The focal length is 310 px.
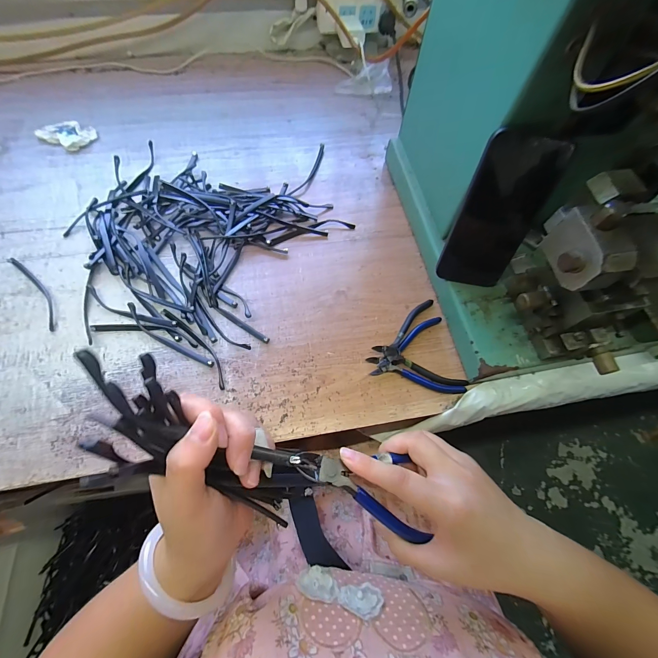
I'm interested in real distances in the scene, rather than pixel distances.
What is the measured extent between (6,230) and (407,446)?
63.3 centimetres

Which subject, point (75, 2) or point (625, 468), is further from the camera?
point (625, 468)

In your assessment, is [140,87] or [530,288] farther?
[140,87]

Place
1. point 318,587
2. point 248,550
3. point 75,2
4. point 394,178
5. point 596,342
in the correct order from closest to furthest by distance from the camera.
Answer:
1. point 318,587
2. point 596,342
3. point 248,550
4. point 394,178
5. point 75,2

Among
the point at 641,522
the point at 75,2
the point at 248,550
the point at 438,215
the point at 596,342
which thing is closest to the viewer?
the point at 596,342

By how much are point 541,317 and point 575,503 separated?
1.07m

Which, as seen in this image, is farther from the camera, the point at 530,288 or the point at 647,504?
the point at 647,504

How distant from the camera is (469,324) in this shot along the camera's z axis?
0.38 metres

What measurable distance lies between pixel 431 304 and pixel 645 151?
27.9 cm

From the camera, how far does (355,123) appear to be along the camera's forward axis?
1.939 ft

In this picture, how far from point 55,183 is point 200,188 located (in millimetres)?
238

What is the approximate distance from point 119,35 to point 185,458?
2.874ft

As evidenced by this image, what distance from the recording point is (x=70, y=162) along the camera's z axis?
53.2cm

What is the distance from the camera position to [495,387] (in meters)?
0.39

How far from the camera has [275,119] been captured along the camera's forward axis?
59.0 centimetres

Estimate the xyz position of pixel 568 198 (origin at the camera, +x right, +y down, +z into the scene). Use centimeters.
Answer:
(25.5, -13.8, 32.8)

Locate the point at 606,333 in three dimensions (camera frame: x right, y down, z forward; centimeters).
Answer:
(32.2, 0.5, 35.3)

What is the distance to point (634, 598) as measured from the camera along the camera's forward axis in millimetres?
215

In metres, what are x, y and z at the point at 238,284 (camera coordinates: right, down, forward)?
(-0.128, -0.063, 0.441)

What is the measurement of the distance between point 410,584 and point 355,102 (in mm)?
764

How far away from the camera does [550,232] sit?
0.982 ft

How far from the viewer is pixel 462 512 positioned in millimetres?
191

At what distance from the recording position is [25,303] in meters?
0.42
